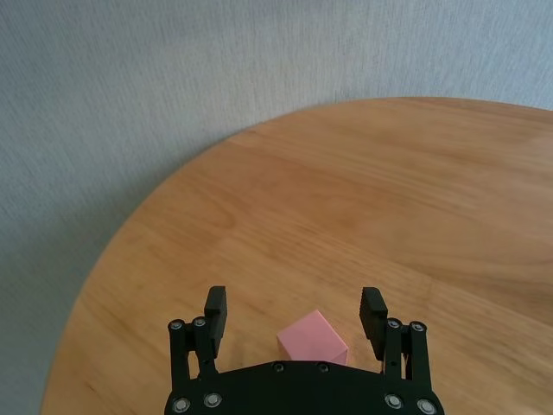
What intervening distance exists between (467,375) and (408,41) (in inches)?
17.48

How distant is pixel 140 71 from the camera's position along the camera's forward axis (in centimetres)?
34.2

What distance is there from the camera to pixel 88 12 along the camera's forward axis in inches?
11.60

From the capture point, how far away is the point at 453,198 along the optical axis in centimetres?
31.0

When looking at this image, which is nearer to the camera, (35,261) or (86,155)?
(86,155)

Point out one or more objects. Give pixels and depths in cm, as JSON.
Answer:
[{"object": "pink block", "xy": [314, 339], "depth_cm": 19.3}]

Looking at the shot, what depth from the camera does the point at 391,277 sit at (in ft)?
0.83

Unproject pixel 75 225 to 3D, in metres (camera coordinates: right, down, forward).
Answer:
(-0.239, 0.017, 0.409)

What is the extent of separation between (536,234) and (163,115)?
1.228ft

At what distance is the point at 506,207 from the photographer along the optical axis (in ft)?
0.97

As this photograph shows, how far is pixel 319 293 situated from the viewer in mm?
250

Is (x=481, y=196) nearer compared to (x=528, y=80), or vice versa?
(x=481, y=196)

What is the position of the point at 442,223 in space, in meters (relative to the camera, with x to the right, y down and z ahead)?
(0.146, 0.011, 0.289)

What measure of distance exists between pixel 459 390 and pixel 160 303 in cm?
20.6

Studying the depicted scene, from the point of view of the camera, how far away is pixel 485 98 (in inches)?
25.22

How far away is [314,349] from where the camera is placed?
189 mm

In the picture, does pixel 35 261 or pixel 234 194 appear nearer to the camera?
pixel 234 194

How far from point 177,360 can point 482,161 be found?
34.9 cm
